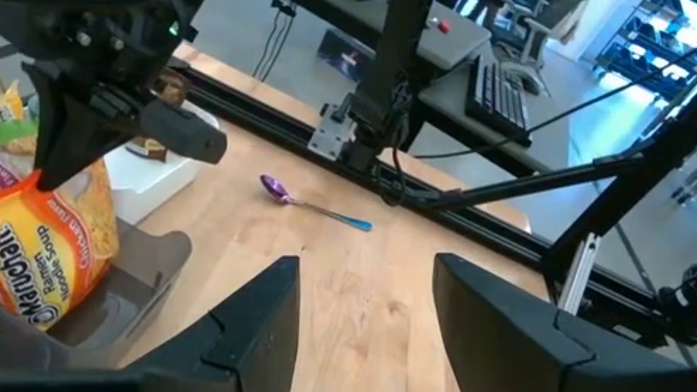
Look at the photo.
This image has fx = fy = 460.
Question: How far is pixel (x=519, y=184) from me, looking through this camera (m)?
Answer: 0.691 meters

Question: distance camera pixel (x=353, y=319)
Measure in m.
Answer: 0.517 meters

Question: depth of pixel (x=637, y=59)
Measure in m.
Answer: 4.886 meters

Question: Pixel (x=68, y=210): more than 0.16 meters from the lens or not?
Answer: yes

Question: Is distance camera to pixel (x=649, y=103) smaller than 3 meters?
Answer: no

Question: How far away from the viewer does pixel (x=64, y=274) sit (m)?
Answer: 0.330 meters

